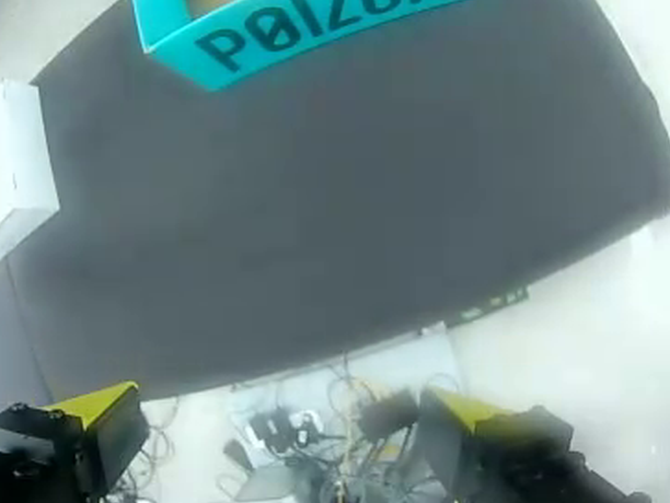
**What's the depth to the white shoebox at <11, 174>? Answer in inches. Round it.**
19 in

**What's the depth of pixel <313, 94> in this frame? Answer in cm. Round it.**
48 cm

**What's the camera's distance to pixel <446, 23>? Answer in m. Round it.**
0.44 m

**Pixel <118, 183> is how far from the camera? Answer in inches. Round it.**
22 in

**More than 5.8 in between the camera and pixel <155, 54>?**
yes

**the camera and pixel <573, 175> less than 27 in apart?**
yes

